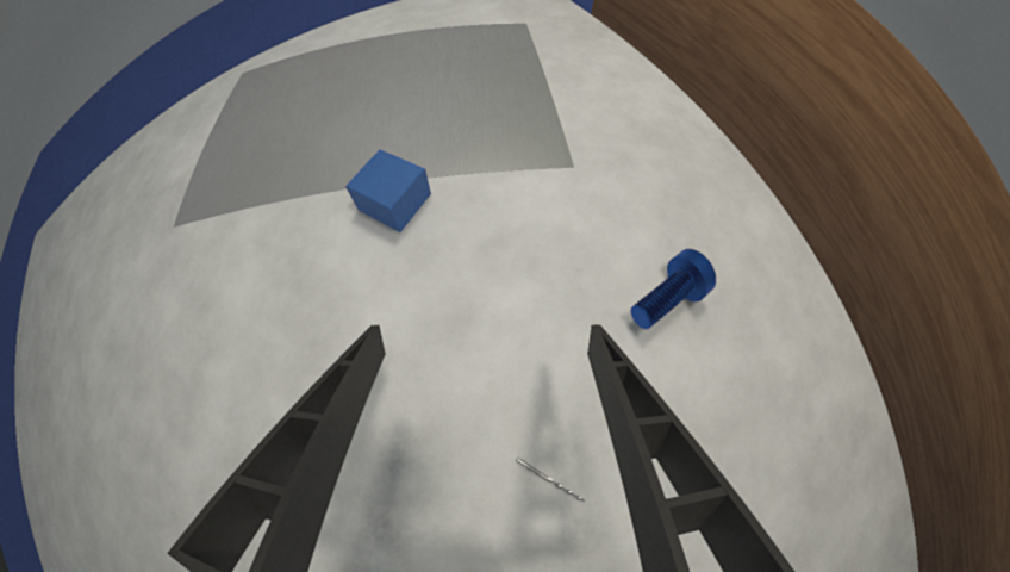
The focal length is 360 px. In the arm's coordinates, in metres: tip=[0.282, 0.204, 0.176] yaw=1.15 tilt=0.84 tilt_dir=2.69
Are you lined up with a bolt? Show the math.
Bolt: pixel (677, 287)
Spot straight below the gripper: (487, 368)
Gap right in the picture ≈ 0.128 m
Gap up in the picture ≈ 0.046 m
Picture right, in the arm's axes = (cos(yaw), sin(yaw)) = (cos(1.15), sin(1.15)) = (0.408, 0.913)
Picture up, in the arm's axes = (-sin(yaw), cos(yaw)) = (-0.913, 0.408)
Move = gap right × picture right + gap up × picture up = 0.128 × (0.408, 0.913) + 0.046 × (-0.913, 0.408) = (0.010, 0.136) m
Target = tip + move = (0.282, 0.204) + (0.010, 0.136) = (0.292, 0.340) m
Distance to move = √(0.010² + 0.136²) = 0.136 m
Lined up (within 0.02 m)? 0.136 ≥ 0.02, so no
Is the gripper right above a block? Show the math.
Block: pixel (390, 190)
Spot straight below the gripper: (487, 368)
Gap right in the picture ≈ -0.071 m
Gap up in the picture ≈ 0.119 m
Picture right, in the arm's axes = (cos(yaw), sin(yaw)) = (cos(1.15), sin(1.15)) = (0.408, 0.913)
Picture up, in the arm's axes = (-sin(yaw), cos(yaw)) = (-0.913, 0.408)
Move = gap right × picture right + gap up × picture up = -0.071 × (0.408, 0.913) + 0.119 × (-0.913, 0.408) = (-0.138, -0.016) m
Target = tip + move = (0.282, 0.204) + (-0.138, -0.016) = (0.144, 0.188) m
Distance to move = √((-0.138)² + (-0.016)²) = 0.139 m
Lined up (within 0.02 m)? 0.139 ≥ 0.02, so no
